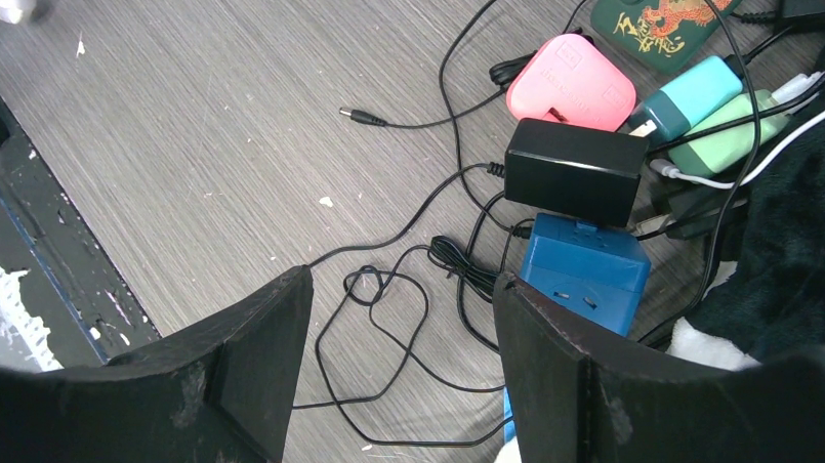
Operator: After a horizontal flip of this frame, like a selfie preview, where would the blue power strip appear: right or left? Return JSON.
Robot: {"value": "left"}
Operator: Poking the blue power strip so it moves toward the image's vertical centre line: right or left side? Return JSON.
Robot: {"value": "right"}
Operator: With y measured downward from the top of the image, whose center has the lower y number, the blue power strip or the black adapter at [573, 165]? Return JSON.
Robot: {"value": "the black adapter"}
